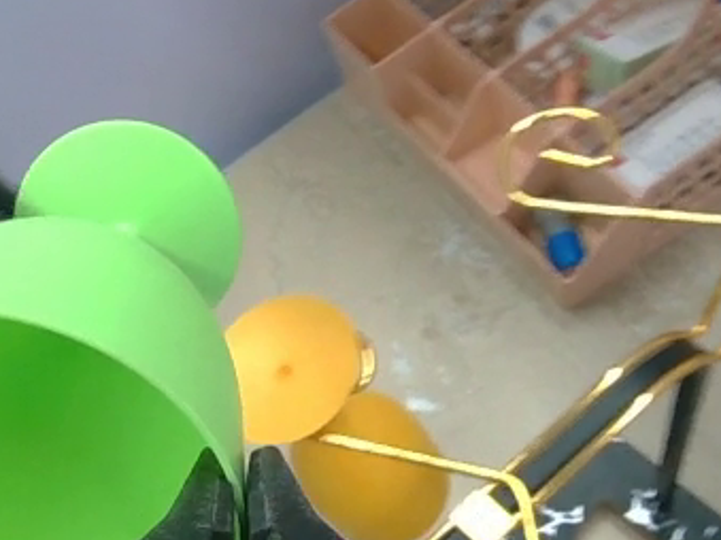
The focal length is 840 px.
Q1. Distance, the spot at pixel (37, 69) to the spot at pixel (132, 413) (centimeters)? Just the number.
A1. 59.4

Q2. Distance, the spot at pixel (362, 232) to the spot at pixel (339, 192) (centimeters)? Just the number.
A2. 5.3

Q3. Distance, the spot at pixel (451, 498) to the spot at pixel (660, 387) (centimeters)? Just the number.
A3. 30.4

Q4. The spot at pixel (339, 192) is how far from the camera (centimeters)? Just the number.
A4. 78.7

Q5. Taking the spot at pixel (660, 387) as the reference, how far behind it is the spot at pixel (451, 407) in depth (centimeters)? Just the number.
A5. 31.6

Q6. At what distance from the camera does the spot at pixel (362, 232) appear (centimeters)? Just the number.
A6. 75.7

